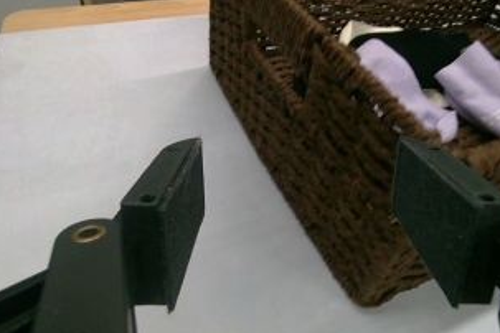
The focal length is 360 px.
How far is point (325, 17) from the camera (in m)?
0.36
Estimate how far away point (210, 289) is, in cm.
19.7
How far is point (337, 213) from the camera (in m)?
0.19
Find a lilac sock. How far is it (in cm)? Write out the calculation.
Position in the image: (390, 68)
Edges: (364, 42), (454, 132)
Size in the image = sqrt((454 - 364)**2 + (132 - 42)**2) = 127 px
True size ~ 10.6 cm
Depth = focal length * true size / size in the image = 360 * 10.6 / 127 = 30.0 cm
